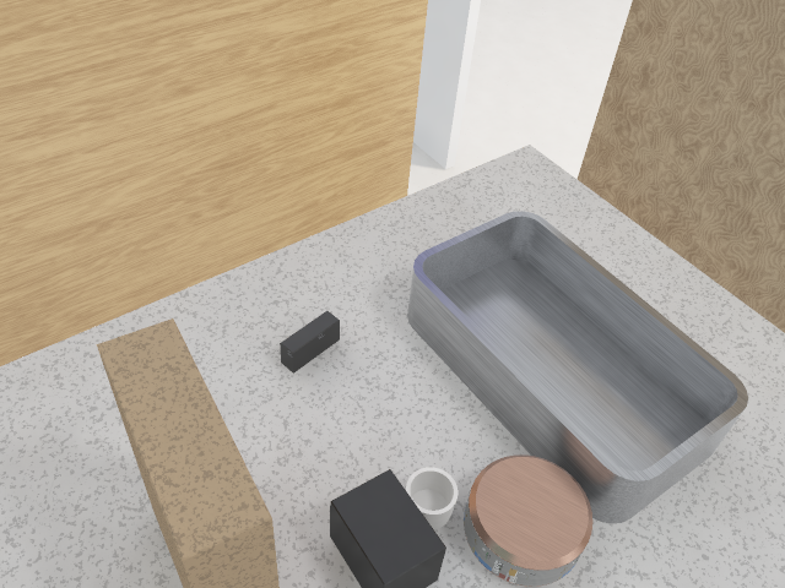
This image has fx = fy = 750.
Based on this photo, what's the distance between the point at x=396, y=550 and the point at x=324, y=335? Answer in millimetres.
207
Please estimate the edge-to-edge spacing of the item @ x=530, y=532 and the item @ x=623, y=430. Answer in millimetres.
5
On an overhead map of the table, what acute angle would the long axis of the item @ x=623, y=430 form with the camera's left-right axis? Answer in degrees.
54
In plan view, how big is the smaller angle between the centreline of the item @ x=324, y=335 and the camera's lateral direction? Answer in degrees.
47
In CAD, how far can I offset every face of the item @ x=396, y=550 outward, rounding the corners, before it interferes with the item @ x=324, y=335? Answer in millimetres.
138
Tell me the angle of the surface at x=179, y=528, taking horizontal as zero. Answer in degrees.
1
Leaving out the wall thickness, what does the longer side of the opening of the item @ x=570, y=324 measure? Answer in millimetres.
243
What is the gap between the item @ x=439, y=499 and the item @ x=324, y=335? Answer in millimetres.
140
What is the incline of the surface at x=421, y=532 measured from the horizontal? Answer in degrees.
0
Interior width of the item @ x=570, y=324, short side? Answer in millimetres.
129
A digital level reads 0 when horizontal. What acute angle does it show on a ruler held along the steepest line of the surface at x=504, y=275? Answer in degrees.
0
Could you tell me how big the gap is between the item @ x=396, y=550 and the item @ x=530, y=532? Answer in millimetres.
31
